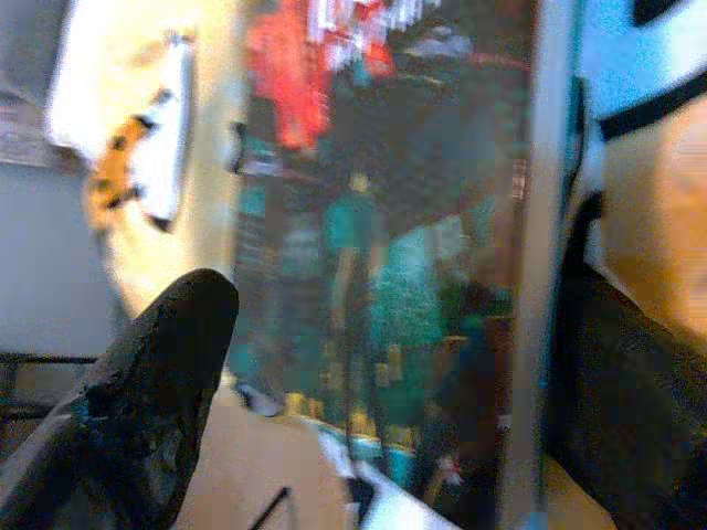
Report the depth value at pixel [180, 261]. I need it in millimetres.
202 millimetres
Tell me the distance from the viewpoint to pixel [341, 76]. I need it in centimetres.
11.7 centimetres
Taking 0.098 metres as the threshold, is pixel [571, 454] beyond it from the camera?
No
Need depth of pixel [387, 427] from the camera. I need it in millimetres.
99 millimetres
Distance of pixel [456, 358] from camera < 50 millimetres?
No
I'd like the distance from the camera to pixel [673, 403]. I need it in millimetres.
60 millimetres
